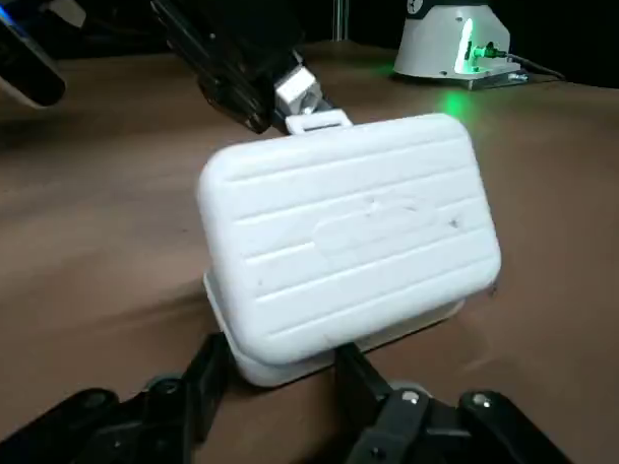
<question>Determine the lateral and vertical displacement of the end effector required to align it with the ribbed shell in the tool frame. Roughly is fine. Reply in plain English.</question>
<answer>Go 2 centimetres to the right and 5 centimetres up.</answer>
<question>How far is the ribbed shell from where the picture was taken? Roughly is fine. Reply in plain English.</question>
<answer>It's about 13 centimetres away.</answer>
